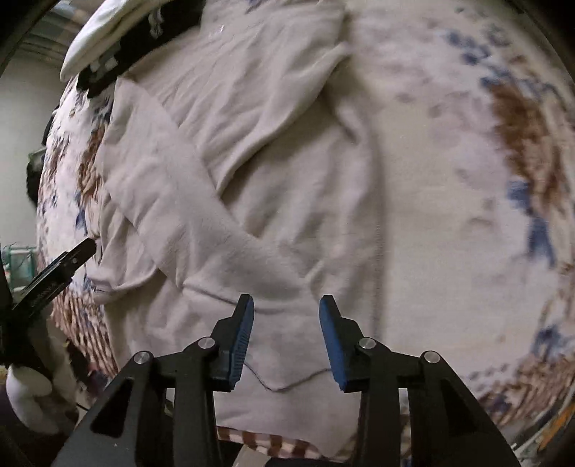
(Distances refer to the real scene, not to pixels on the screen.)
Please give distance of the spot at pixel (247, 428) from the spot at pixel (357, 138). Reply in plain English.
Close to 9.8 inches.
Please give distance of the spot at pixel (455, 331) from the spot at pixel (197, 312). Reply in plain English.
Close to 7.4 inches.
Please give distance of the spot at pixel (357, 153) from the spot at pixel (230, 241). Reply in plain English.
Close to 4.0 inches.
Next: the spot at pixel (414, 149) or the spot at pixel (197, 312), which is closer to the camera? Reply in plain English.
That's the spot at pixel (414, 149).
